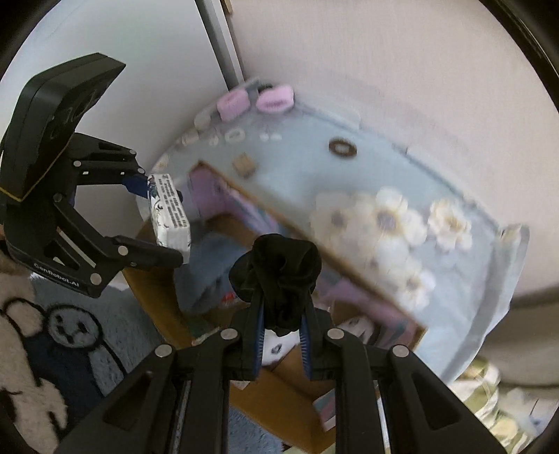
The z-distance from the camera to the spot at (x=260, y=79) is 39.2 centimeters.
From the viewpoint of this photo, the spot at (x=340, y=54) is 23.8 centimeters away.
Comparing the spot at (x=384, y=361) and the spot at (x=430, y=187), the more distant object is the spot at (x=430, y=187).
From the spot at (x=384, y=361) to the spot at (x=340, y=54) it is 37.6 centimeters.
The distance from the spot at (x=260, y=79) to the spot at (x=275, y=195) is 29.9 centimeters.
